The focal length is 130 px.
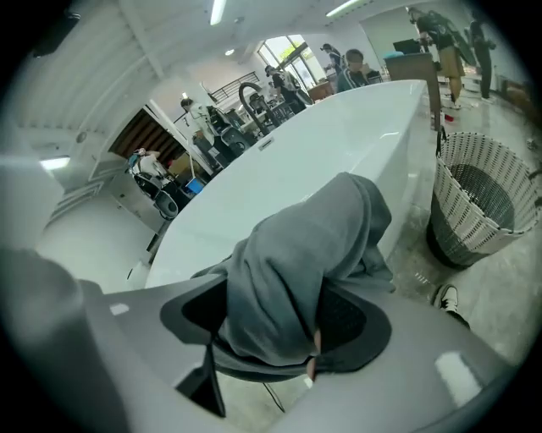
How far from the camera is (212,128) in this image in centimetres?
157.4

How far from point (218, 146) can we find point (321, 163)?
1725 mm

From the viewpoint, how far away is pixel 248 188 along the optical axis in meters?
0.675

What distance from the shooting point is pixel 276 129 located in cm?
66.0

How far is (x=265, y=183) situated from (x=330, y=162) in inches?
19.33

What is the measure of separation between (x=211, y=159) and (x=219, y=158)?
0.881 meters

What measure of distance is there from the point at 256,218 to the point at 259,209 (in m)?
0.057

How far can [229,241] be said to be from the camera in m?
0.686

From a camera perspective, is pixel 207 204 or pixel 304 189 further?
pixel 304 189

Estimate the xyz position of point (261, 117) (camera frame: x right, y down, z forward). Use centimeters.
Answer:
(-24.9, -202.1, 226.6)

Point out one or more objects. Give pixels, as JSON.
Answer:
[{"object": "basket", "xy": [483, 203]}, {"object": "cloth", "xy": [313, 254]}]

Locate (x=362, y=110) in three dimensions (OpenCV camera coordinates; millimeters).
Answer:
(581, -685, 595)

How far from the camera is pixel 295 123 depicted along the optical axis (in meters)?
0.681

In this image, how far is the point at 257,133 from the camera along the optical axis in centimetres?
292.9

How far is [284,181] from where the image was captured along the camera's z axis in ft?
2.408

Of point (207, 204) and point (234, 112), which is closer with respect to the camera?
point (207, 204)

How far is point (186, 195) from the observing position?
2.247 m

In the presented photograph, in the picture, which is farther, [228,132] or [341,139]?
[228,132]
